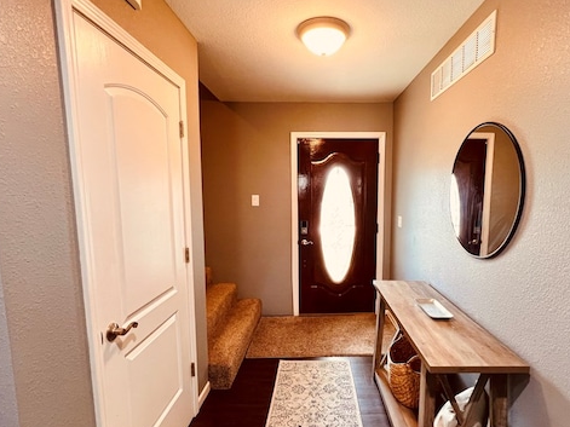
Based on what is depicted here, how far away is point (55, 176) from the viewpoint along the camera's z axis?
3.34ft

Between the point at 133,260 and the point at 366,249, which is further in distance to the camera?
the point at 366,249

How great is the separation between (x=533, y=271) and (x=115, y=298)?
1626 millimetres

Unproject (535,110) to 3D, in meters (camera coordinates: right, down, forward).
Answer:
(0.98, -0.40, 1.15)

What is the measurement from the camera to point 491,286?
1408 millimetres

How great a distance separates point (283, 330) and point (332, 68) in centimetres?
248

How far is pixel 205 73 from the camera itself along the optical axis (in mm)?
2680

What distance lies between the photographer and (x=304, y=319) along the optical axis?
3448 millimetres

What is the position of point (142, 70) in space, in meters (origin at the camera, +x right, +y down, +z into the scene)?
(-0.61, -0.62, 1.49)

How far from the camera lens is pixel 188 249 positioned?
1946mm

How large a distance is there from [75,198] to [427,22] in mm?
1936

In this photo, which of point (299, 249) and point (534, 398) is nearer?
point (534, 398)

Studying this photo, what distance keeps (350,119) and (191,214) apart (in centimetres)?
212

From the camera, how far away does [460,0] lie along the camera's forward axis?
1553 millimetres

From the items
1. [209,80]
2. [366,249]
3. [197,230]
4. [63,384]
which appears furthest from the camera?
[366,249]

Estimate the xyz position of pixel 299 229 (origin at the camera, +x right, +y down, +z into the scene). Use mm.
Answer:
(183, 189, 3503)

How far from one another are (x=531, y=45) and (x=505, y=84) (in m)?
0.19

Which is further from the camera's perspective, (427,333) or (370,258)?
(370,258)

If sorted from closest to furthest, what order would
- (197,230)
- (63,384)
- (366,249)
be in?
(63,384) < (197,230) < (366,249)

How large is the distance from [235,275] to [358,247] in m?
1.44

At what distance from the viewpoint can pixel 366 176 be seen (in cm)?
342

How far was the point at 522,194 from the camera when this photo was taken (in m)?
1.21

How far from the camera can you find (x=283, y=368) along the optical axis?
8.20ft
